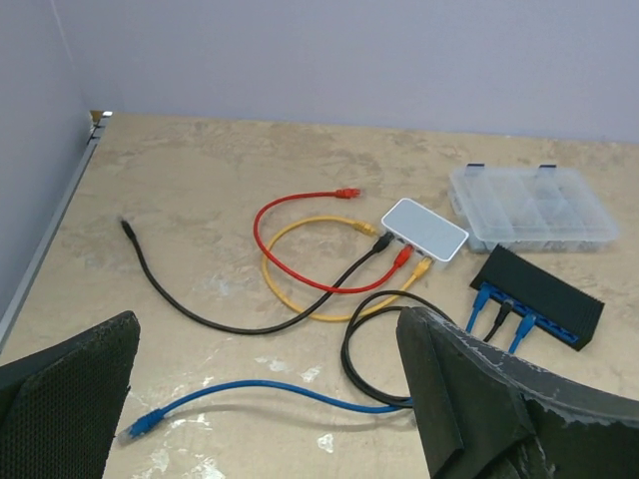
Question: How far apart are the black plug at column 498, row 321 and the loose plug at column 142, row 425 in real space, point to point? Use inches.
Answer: Around 15.8 inches.

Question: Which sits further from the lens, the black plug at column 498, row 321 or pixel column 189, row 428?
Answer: The black plug at column 498, row 321.

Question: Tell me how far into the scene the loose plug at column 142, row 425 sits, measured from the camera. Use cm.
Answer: Around 39.1 centimetres.

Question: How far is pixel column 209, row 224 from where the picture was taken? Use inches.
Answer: Around 22.5 inches.

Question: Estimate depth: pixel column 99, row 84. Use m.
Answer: Around 0.675 metres.

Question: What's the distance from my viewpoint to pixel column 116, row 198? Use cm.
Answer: Around 58.3 centimetres.

